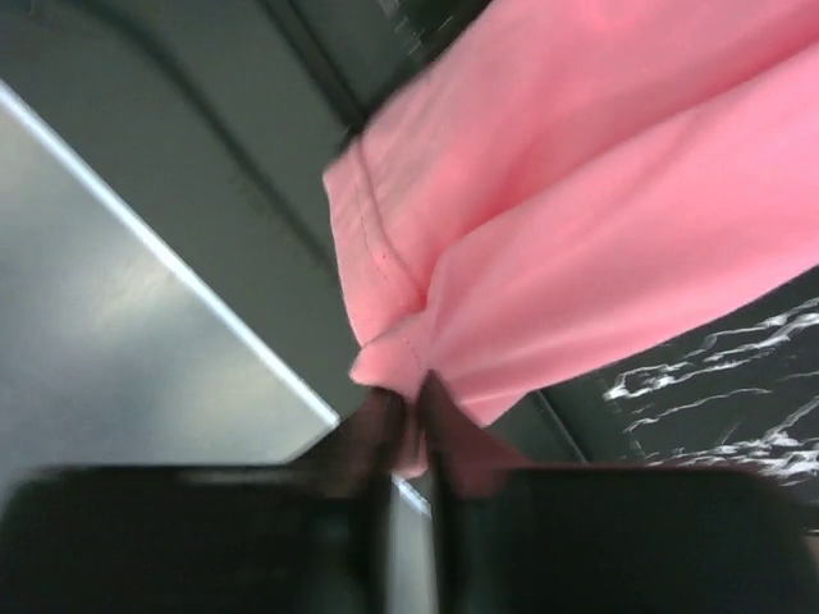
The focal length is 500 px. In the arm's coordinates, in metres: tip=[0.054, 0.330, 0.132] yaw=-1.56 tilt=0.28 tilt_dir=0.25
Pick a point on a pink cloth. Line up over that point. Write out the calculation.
Pink cloth: pixel (593, 182)
Going straight down, the gripper lands at: (427, 213)
Error right in the picture ≈ 0.063 m
Error up in the picture ≈ 0.035 m
Picture right, in the arm's axes = (cos(yaw), sin(yaw)) = (cos(-1.56), sin(-1.56)) = (0.011, -1.000)
Picture up, in the arm's axes = (-sin(yaw), cos(yaw)) = (1.000, 0.011)
Move = error right × picture right + error up × picture up = 0.063 × (0.011, -1.000) + 0.035 × (1.000, 0.011) = (0.036, -0.063) m
New position = tip + move = (0.054, 0.330) + (0.036, -0.063) = (0.090, 0.267) m
Distance to move = √(0.036² + (-0.063)²) = 0.073 m
Lined up to begin with (within 0.02 m)? 0.073 ≥ 0.02, so no
